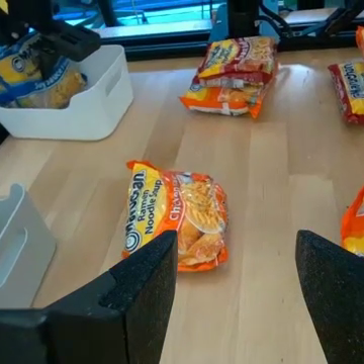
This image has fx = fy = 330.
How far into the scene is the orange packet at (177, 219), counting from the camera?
12.1 in.
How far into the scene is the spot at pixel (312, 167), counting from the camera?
14.7 in.
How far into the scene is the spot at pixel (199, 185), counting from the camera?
13.3 in.
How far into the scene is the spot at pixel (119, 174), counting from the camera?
16.7 in.
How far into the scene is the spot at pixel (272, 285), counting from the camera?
11.2 in.
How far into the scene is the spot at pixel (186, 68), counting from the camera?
23.0 in.
